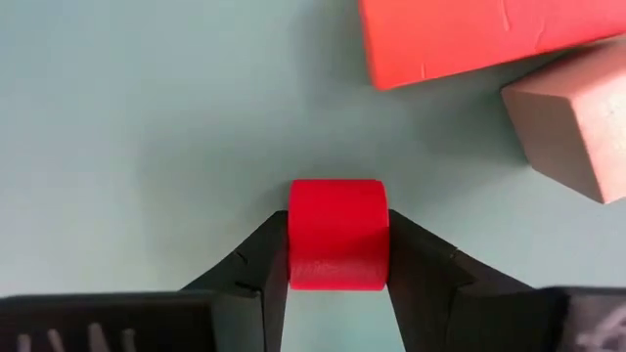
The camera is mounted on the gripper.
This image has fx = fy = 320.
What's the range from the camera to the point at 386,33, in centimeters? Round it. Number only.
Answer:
8
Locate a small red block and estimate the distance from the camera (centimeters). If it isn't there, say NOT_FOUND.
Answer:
338,230, 9 cm
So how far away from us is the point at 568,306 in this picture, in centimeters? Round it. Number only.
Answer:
4
